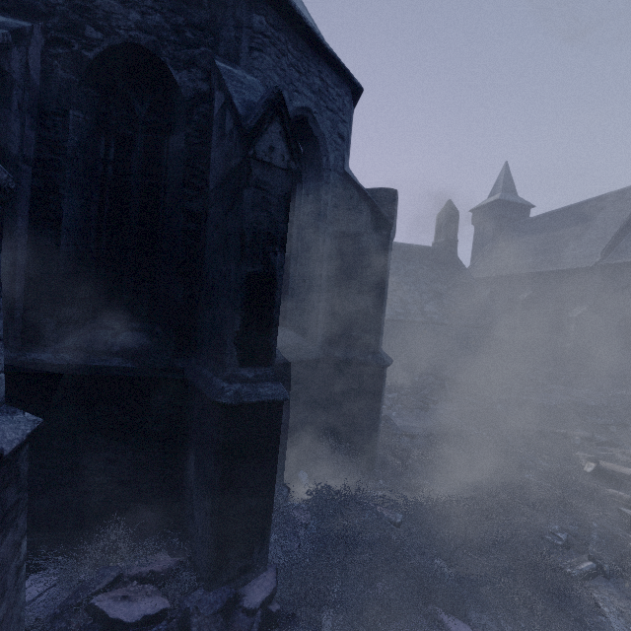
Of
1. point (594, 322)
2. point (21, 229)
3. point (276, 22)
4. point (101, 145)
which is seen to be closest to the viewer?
point (21, 229)

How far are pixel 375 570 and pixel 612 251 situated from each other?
24617 mm

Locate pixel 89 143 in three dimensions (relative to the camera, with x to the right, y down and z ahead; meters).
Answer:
(-2.92, -2.22, 4.07)

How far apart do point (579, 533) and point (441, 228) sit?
2610cm

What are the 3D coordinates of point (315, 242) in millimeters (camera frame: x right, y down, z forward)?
(9, -1340, 5758)

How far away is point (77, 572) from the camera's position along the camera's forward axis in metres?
3.36

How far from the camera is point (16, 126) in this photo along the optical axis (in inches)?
139

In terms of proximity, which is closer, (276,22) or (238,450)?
(238,450)

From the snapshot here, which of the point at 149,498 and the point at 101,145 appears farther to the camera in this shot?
the point at 101,145

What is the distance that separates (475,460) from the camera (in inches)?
255

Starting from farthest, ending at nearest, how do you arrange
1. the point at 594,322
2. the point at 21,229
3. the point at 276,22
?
the point at 594,322 > the point at 276,22 > the point at 21,229

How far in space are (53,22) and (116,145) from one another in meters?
1.39

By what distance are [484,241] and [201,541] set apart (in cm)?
3715

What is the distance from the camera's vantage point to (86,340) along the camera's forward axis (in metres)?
4.11

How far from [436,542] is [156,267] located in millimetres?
5430

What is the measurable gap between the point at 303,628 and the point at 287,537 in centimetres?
103

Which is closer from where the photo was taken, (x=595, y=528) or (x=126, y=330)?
(x=126, y=330)

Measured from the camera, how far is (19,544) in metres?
2.47

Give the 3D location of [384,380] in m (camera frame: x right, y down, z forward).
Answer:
(1.30, 1.22, 5.98)

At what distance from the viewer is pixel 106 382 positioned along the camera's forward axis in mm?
3586

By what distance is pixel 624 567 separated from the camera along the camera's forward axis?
4.23 meters

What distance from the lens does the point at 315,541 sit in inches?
153

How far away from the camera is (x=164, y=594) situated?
10.2 feet
